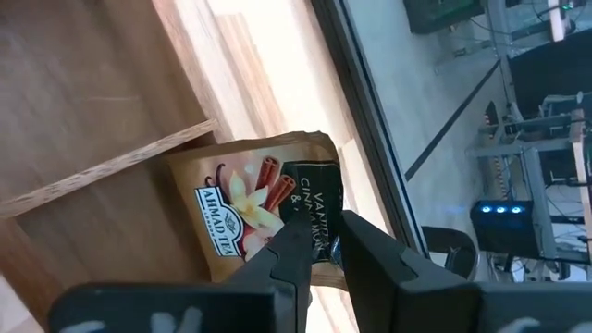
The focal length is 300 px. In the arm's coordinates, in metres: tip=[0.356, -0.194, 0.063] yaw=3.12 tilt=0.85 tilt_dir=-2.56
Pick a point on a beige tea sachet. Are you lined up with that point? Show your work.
Beige tea sachet: pixel (264, 208)
Where the gripper would land, going straight down: (223, 209)
Offset right in the image ≈ -0.016 m, after correcting for the viewing angle (in raw pixels, the point is right of the landing spot)
Offset up in the image ≈ 0.004 m
Image right, in the arm's axes = (cos(yaw), sin(yaw)) = (cos(3.12), sin(3.12)) = (-1.000, 0.022)
Image up, in the arm's axes = (-sin(yaw), cos(yaw)) = (-0.022, -1.000)
Move = offset right × image right + offset up × image up = -0.016 × (-1.000, 0.022) + 0.004 × (-0.022, -1.000) = (0.016, -0.004) m
Target = tip + move = (0.356, -0.194) + (0.016, -0.004) = (0.372, -0.198) m
Distance to move = √(0.016² + (-0.004)²) = 0.016 m
Lined up (within 0.02 m)? 0.016 < 0.02, so yes
